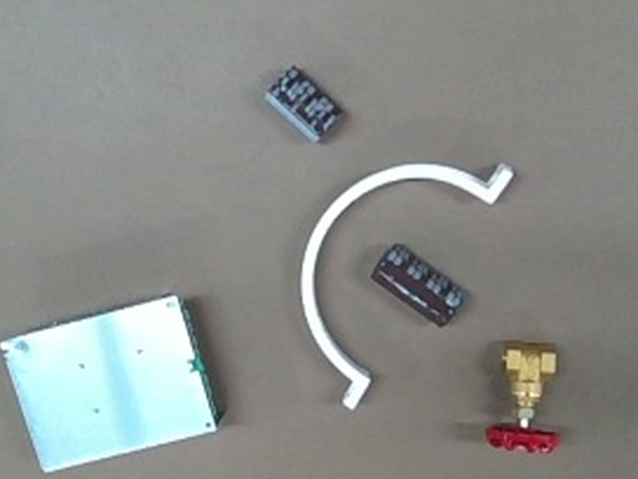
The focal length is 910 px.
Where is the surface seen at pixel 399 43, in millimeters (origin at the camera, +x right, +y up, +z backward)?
(56, 133, -624)

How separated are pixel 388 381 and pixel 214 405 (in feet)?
0.41

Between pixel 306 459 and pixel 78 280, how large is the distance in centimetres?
20.9

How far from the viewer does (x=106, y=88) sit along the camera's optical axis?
63.9 centimetres

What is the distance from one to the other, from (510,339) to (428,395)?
7.1 centimetres

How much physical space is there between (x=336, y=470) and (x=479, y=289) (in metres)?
0.17

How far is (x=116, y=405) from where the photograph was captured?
63.0cm

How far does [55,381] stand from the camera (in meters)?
0.63

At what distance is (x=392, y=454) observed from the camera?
655 millimetres

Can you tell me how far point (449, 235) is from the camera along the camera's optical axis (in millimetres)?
636

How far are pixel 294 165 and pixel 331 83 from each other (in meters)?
0.06

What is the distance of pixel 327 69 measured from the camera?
2.064 feet

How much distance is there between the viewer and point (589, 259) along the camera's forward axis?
63.2 centimetres

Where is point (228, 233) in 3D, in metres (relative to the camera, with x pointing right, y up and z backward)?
(-0.063, 0.004, -0.645)

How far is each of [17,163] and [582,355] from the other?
1.387 ft

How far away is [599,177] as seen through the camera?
2.054ft

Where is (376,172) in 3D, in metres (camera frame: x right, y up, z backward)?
(0.040, 0.046, -0.635)

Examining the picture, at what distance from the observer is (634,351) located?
0.64 m
